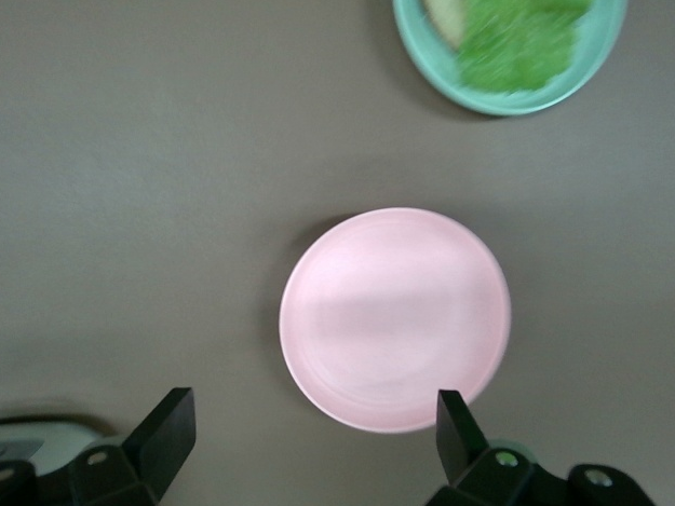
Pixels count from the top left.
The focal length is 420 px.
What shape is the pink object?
Round
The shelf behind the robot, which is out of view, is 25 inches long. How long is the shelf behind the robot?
25 inches
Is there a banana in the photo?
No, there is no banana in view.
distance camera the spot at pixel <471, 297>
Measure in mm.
377 millimetres
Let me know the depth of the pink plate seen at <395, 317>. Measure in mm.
378 millimetres
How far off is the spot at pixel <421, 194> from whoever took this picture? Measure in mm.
372 millimetres
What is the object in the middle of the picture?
A plate
